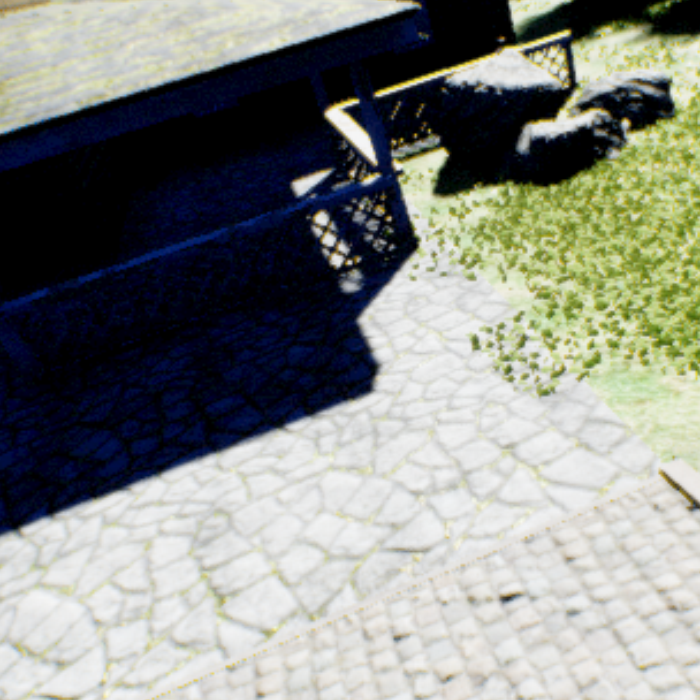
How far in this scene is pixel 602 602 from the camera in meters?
4.39

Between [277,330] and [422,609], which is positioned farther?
[277,330]

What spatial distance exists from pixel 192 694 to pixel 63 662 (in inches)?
46.9

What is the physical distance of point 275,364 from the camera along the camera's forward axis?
8.33 metres

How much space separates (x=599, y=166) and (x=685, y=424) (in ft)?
19.6

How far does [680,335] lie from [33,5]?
13.7 m

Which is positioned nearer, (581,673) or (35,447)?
(581,673)

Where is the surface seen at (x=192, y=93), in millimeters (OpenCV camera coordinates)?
(-1619, -2731, 8010)

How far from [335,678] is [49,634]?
244cm

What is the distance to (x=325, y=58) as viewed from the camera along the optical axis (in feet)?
26.5

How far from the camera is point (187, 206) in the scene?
593 inches

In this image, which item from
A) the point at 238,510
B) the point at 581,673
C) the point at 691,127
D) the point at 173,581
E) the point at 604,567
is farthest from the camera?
the point at 691,127

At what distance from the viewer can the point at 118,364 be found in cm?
958

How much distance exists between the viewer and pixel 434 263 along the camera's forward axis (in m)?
9.32

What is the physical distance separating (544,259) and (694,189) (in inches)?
88.3

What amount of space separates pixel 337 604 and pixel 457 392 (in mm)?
2379

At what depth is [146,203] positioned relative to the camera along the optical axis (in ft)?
53.0

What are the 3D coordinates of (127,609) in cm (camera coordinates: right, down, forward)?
(-161, 192, 580)

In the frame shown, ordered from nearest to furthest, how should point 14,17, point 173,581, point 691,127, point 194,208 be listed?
point 173,581, point 691,127, point 14,17, point 194,208

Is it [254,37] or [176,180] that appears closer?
[254,37]

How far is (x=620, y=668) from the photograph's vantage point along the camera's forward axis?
3.98m

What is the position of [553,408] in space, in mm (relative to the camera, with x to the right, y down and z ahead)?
(1760, 497, 6126)

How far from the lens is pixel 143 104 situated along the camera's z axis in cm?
799
